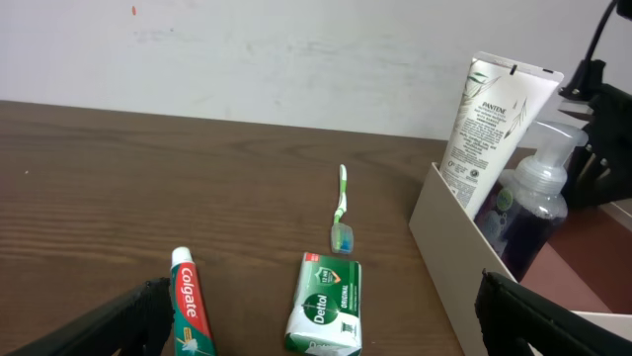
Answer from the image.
Q: If the spray bottle at (523, 212) and the green soap packet at (323, 332) were swept leftward together in the camera's view, which of the green soap packet at (323, 332) or the spray bottle at (523, 212) would be at the back, liable to be bumped from behind?
(A) the green soap packet
(B) the spray bottle
A: (B) the spray bottle
Q: If a robot asked for the item further right, in the camera's view, chose wrongly, which did it take, the green soap packet at (323, 332) or the toothpaste tube at (194, 342)?
(A) the green soap packet
(B) the toothpaste tube
A: (B) the toothpaste tube
Q: Which way should the wrist shift in the image, left or right, to go from hovering above the toothpaste tube at (194, 342) to hovering above the spray bottle at (523, 212)?
(A) right
(B) left
A: (A) right
